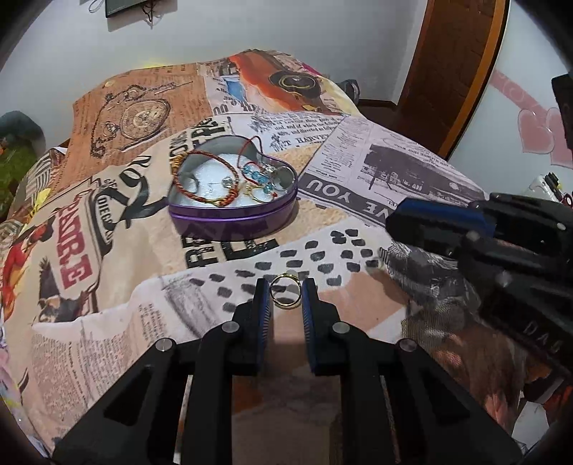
- what depth is pixel column 360, row 70 at
1. 139.2 centimeters
2. 254.2 centimeters
- 1.
- Taking 80 centimeters as the threshold, is pixel column 308, row 52 beyond it from the camera?
1. No
2. Yes
- 2.
- The bed at pixel column 394, row 171 closer than the purple heart tin at pixel column 233, row 214?
1. Yes
2. No
- 2.
- From this vantage point, how far off is pixel column 343, row 289?
1. 27.5 centimeters
2. 14.2 centimeters
3. 53.4 centimeters
4. 103.5 centimeters
- 2.
- I'd like the distance from the camera to pixel column 335, row 94.
1. 23.2 centimeters
2. 55.6 centimeters
3. 35.9 centimeters
4. 15.0 centimeters
- 2.
